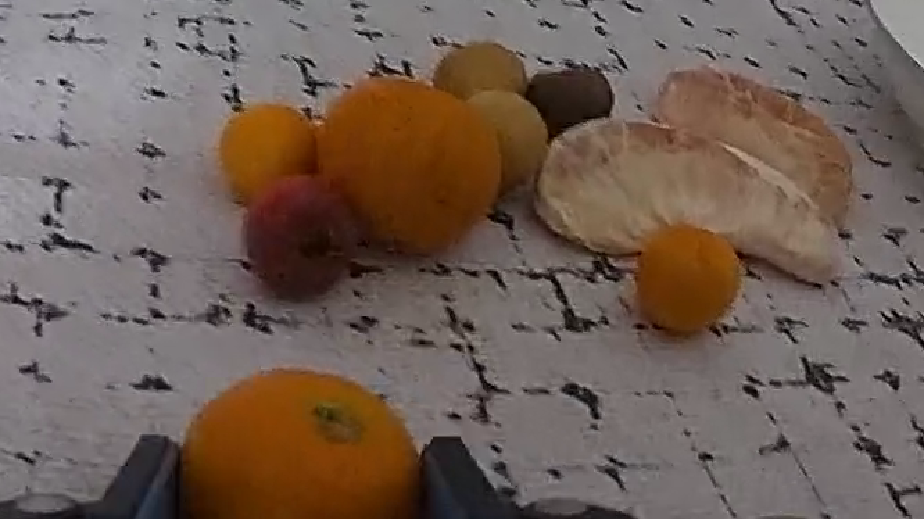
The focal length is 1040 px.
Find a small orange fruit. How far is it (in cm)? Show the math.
Location: (688, 276)
Edges: (689, 225), (689, 336)
Apparent span = 336 − 225 = 111 px
Actual span ≈ 2.5 cm
Depth = focal length × actual span ÷ apparent span = 1040 × 2.5 ÷ 111 = 23.4 cm
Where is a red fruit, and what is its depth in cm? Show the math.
Location: (304, 232)
Edges: (254, 274), (345, 200)
Apparent span = √((345 − 254)² + (274 − 200)²) = 117 px
Actual span ≈ 2.4 cm
Depth = focal length × actual span ÷ apparent span = 1040 × 2.4 ÷ 117 = 21.3 cm
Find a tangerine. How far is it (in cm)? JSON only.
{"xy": [304, 491], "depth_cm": 13.6}
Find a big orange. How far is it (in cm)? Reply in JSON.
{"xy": [408, 163], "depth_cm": 21.9}
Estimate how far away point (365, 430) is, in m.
0.144
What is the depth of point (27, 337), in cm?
19.4
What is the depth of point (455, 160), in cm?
22.3
